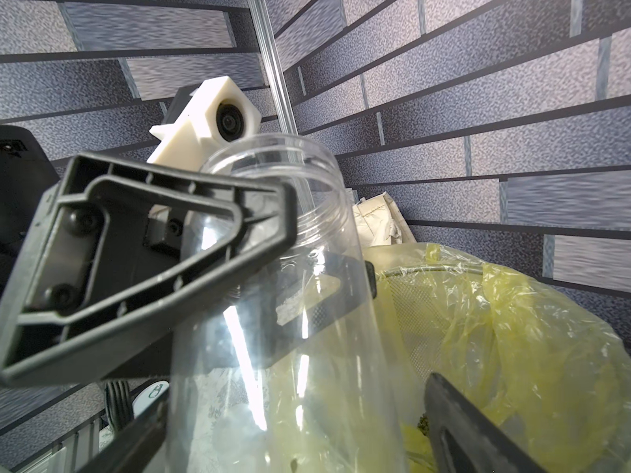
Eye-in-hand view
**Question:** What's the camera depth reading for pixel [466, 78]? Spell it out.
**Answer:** Four hundred eighty-four millimetres.

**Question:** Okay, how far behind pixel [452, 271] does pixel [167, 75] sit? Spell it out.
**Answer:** Three hundred twenty-five millimetres.

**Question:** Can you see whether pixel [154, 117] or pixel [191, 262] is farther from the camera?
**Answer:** Pixel [154, 117].

